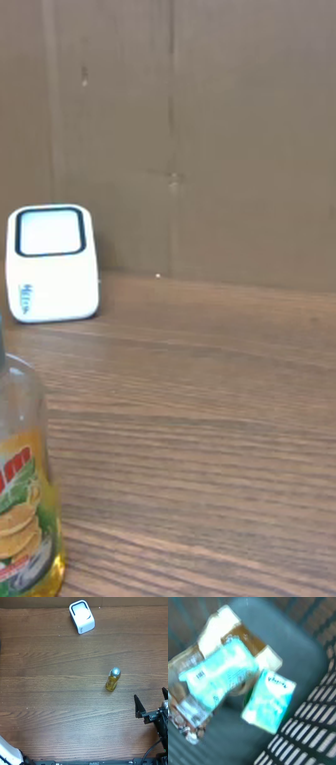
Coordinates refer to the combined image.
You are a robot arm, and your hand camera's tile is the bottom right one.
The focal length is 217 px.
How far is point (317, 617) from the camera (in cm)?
36.5
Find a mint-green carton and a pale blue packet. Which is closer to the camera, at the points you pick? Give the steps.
Mint-green carton: at (268, 702), depth: about 29.8 cm
Pale blue packet: at (217, 674), depth: about 37.5 cm
Comparison: 29.8 < 37.5
Closer to the camera: mint-green carton
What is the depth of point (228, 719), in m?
0.413
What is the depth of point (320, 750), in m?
0.240
